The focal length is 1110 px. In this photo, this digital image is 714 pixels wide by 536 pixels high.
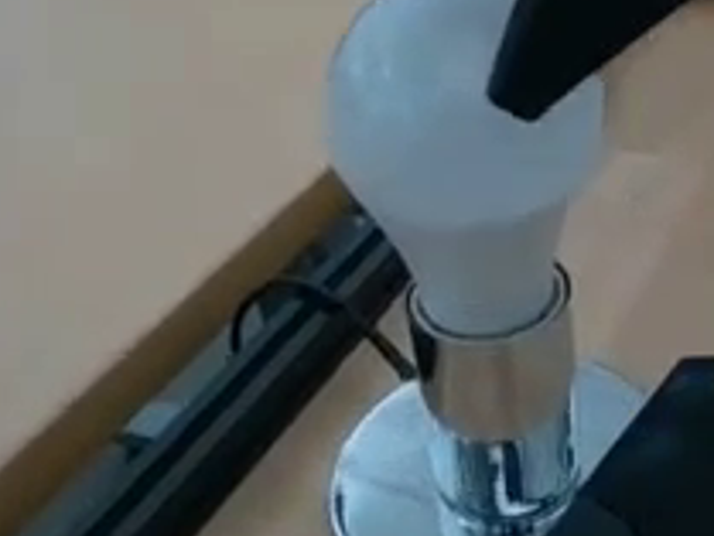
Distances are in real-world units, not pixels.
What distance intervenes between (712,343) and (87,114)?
1.098ft

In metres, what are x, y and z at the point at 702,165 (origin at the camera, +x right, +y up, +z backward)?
(0.144, 0.043, -0.450)

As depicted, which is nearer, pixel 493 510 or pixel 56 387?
pixel 493 510

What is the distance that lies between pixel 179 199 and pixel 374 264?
10.5cm

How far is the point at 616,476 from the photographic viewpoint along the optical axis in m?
0.076

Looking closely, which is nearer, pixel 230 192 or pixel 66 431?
pixel 66 431

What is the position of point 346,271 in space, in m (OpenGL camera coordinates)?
(-0.002, -0.001, -0.423)

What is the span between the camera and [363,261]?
42.2cm

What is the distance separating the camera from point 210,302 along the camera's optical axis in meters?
0.426

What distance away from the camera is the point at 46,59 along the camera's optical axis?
63.2cm

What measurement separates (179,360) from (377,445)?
98 millimetres

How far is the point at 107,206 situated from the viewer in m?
0.489

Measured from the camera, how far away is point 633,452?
0.260 ft

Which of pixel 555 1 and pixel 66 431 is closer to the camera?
pixel 555 1

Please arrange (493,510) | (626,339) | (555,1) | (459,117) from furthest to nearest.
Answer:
(626,339), (493,510), (459,117), (555,1)

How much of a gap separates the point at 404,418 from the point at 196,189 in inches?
7.06

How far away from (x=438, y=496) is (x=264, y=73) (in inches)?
12.74

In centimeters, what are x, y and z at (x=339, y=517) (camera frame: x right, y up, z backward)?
(-0.3, -6.9, -32.1)

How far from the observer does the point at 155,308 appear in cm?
41.9

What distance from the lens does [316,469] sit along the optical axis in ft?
1.134

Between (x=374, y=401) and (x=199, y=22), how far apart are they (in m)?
0.344

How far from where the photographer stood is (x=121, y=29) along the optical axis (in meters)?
0.656

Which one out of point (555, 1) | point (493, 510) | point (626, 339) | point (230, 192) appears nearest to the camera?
point (555, 1)
